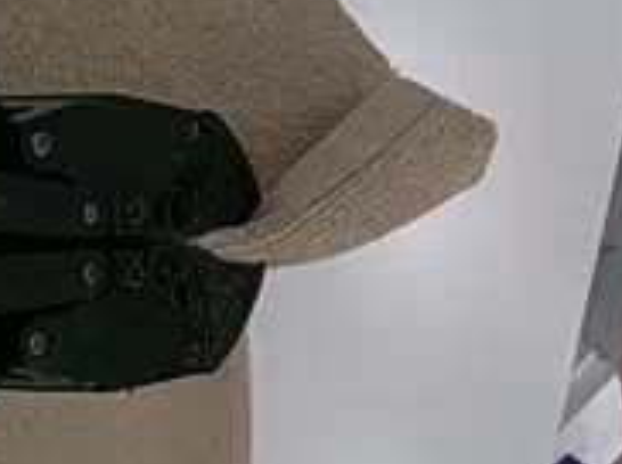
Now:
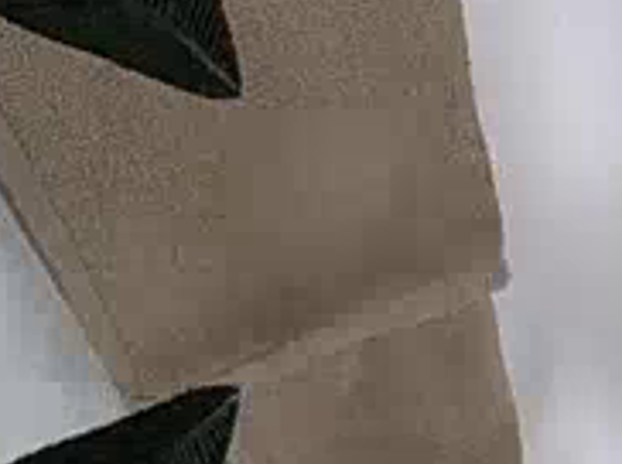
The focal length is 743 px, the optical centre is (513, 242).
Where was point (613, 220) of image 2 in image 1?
[371, 411]
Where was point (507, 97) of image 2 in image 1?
[291, 338]
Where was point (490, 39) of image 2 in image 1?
[281, 303]
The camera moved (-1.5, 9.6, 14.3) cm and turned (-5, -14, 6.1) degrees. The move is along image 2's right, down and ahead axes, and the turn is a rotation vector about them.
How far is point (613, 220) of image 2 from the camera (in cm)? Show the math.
In image 1: (371, 411)
Lens distortion: small
With the camera's turn undone = (371, 411) rotated by (5, 14, -6.1) degrees = (570, 346)
Shift in y = 346 - 220 = 126 px
Pixels from centre = 346 - 242 = 104 px
Depth = (focal length * move down - pixels from centre * move ahead) / shift = (743 * 9.6 - 104 * 14.3) / 126 = (7132.8 - 1487.2) / 126 = 5645.6 / 126 = 44.8 cm
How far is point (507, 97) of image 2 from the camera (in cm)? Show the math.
In image 1: (291, 338)
Lens distortion: small
With the camera's turn undone = (291, 338) rotated by (5, 14, -6.1) degrees = (487, 282)
Shift in y = 282 - 97 = 185 px
Pixels from centre = 282 - 242 = 40 px
Depth = (focal length * move down - pixels from centre * move ahead) / shift = (743 * 9.6 - 40 * 14.3) / 185 = (7132.8 - 572) / 185 = 6560.8 / 185 = 35.5 cm
